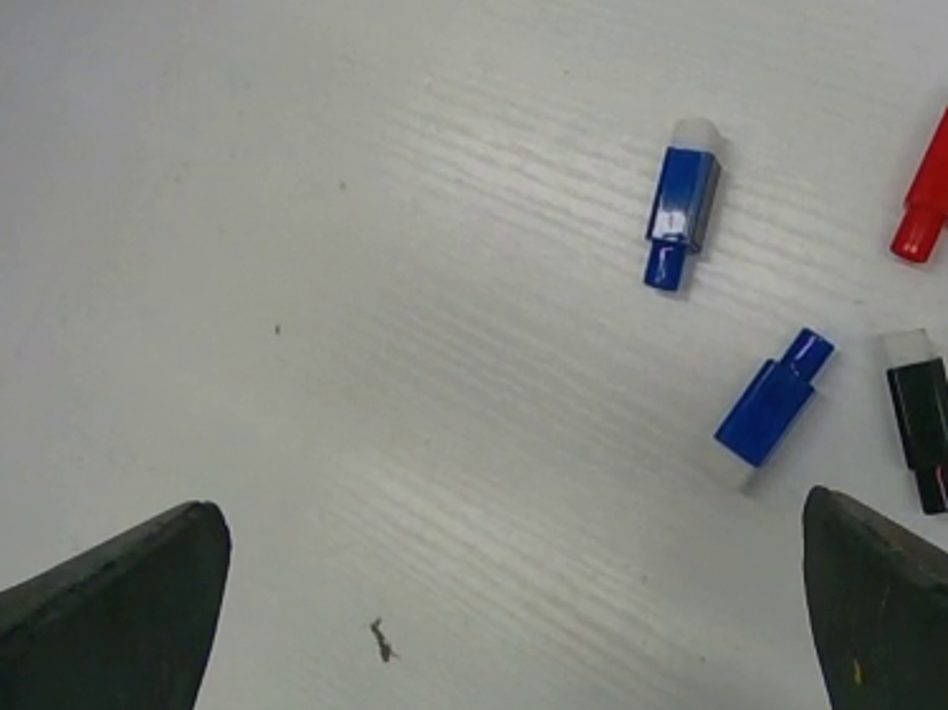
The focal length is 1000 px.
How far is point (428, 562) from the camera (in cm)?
26.6
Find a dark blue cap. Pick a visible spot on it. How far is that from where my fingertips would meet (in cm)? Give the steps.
Where the fingertips would meet: pixel (510, 520), depth ~ 14.9 cm
Dark blue cap: pixel (779, 390), depth ~ 22.6 cm
Forward = object depth - fingertip depth = 22.6 - 14.9 = 7.7 cm
Right of the fingertips ~ 5.8 cm
Down from the fingertips ~ -1.9 cm
Total distance = sqrt(forward**2 + right**2 + down**2) = sqrt(7.7**2 + 5.8**2 + (-1.9)**2) = 9.8 cm
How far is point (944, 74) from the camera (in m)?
0.226
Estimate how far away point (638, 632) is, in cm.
24.6
